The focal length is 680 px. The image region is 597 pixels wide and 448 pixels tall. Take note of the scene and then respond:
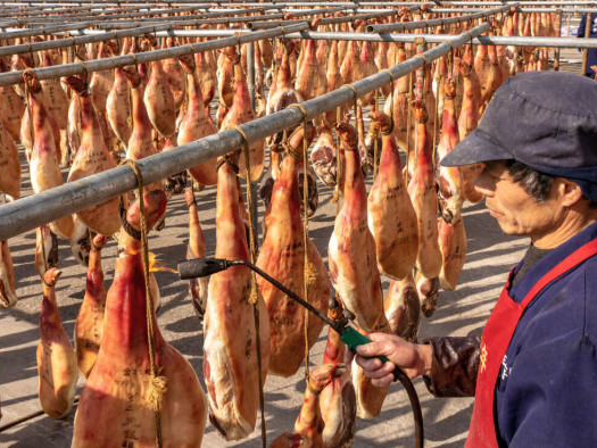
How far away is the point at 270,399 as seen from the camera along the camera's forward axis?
183 inches

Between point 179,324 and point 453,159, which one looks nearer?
point 453,159

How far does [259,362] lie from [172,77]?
4673mm

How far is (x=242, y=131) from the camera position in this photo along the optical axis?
1958 mm

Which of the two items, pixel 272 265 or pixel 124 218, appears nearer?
pixel 124 218

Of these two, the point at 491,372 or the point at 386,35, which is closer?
the point at 491,372

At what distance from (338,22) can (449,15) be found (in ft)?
20.8

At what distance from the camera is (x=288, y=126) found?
217 cm

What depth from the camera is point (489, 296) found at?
612 cm

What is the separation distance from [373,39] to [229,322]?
329 centimetres

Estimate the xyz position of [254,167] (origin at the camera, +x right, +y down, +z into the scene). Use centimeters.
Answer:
(-30, -38, 457)

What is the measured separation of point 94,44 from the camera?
8.13 metres

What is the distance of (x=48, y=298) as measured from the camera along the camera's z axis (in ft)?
10.7

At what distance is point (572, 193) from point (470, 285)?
191 inches

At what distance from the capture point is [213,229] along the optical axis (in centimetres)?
770

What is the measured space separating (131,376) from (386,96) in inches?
246

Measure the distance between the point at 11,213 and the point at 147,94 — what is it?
3989mm

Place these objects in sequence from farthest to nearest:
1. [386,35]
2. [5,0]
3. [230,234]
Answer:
1. [5,0]
2. [386,35]
3. [230,234]

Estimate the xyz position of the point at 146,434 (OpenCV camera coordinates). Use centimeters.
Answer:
(-43, 59, 191)

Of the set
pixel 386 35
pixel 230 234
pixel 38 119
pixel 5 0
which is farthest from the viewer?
pixel 5 0

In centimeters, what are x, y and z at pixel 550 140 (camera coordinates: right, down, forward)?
(59, -19, 158)

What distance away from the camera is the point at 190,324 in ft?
18.5

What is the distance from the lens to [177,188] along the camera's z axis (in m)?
5.60
